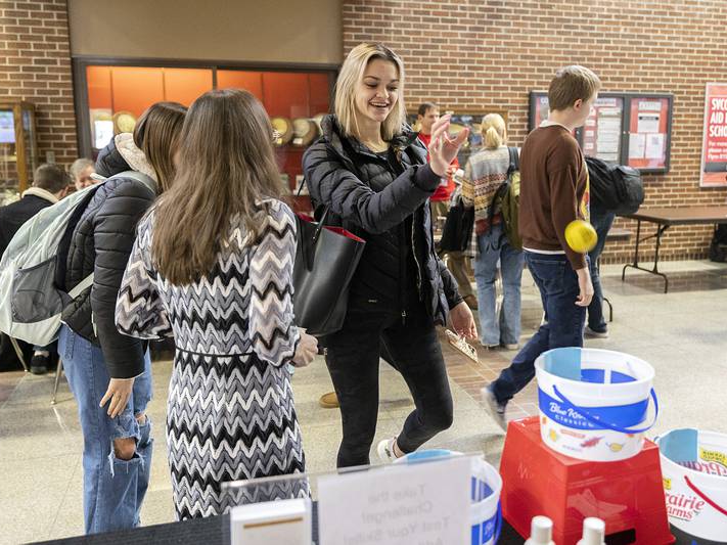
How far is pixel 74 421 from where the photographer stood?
3.66 metres

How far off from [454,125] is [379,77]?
216 inches

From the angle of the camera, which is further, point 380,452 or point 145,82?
point 145,82

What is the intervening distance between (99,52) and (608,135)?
18.9 feet

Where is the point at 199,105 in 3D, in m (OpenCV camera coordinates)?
(-0.37, -0.37, 1.49)

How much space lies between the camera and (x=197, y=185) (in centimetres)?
147

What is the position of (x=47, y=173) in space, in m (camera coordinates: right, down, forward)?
(-2.07, -0.65, 4.37)

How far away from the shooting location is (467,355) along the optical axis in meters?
2.34

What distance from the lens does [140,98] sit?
7016 mm

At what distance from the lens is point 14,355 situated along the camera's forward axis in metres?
4.56

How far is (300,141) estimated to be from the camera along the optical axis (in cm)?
726

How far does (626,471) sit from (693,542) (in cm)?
17

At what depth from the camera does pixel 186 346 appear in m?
1.53

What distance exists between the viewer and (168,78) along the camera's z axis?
7006mm

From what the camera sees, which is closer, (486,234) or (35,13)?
(486,234)

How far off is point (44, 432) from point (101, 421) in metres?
1.80

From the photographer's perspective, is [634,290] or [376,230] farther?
[634,290]

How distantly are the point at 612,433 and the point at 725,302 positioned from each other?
5967mm

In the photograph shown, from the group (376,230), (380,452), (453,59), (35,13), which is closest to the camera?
(376,230)

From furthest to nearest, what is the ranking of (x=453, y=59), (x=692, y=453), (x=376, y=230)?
(x=453, y=59) → (x=376, y=230) → (x=692, y=453)

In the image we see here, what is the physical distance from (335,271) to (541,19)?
6.67 m

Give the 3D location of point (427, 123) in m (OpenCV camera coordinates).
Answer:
(0.52, -1.21, 5.34)

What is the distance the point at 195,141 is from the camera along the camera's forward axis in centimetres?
148
